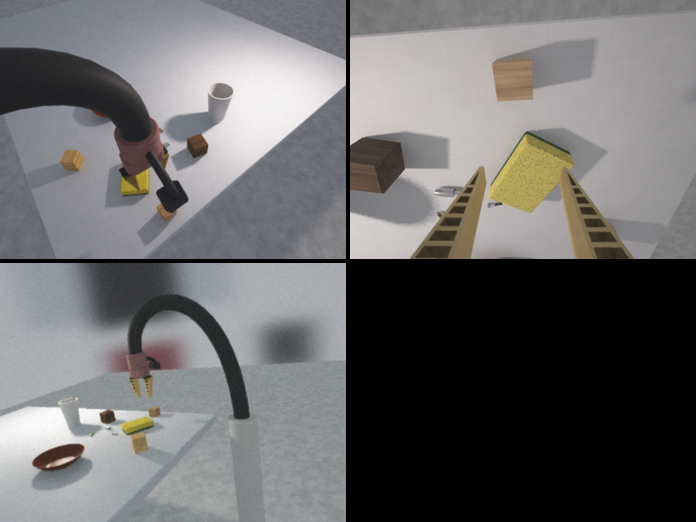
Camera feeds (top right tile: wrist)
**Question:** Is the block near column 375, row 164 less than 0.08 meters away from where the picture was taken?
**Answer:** no

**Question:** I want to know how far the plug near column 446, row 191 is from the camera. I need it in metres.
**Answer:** 0.236 meters

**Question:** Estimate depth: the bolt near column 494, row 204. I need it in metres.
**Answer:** 0.257 meters

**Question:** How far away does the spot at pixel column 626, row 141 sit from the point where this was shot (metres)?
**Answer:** 0.211 meters

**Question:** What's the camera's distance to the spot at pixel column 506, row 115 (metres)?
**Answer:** 0.193 meters

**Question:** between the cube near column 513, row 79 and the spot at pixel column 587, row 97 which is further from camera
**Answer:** the spot at pixel column 587, row 97

